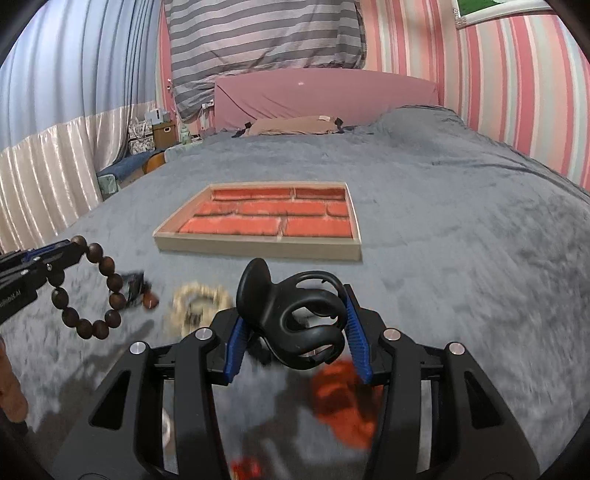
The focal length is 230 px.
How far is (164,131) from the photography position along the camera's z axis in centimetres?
180.4

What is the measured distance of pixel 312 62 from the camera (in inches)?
60.17

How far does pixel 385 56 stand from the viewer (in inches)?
55.95

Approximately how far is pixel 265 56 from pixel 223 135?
2.686 feet

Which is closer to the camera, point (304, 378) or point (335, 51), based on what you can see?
point (304, 378)

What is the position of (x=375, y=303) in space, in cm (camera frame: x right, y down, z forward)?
(9.3, 7.8, 24.1)

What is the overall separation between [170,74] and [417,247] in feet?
8.230

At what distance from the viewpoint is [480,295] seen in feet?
0.717

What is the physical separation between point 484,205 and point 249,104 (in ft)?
6.104

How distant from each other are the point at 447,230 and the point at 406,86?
1.799m

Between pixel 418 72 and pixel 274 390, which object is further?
pixel 418 72

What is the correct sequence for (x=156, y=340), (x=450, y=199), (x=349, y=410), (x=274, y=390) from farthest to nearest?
(x=450, y=199) > (x=156, y=340) > (x=274, y=390) > (x=349, y=410)

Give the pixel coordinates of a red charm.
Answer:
(245, 469)

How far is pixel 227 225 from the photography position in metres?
0.413

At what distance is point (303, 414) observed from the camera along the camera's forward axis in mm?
143

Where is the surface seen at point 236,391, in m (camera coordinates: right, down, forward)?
(-0.050, 0.134, 0.158)

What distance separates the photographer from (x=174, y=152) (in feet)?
5.656

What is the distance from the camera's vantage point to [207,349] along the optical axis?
6.8cm
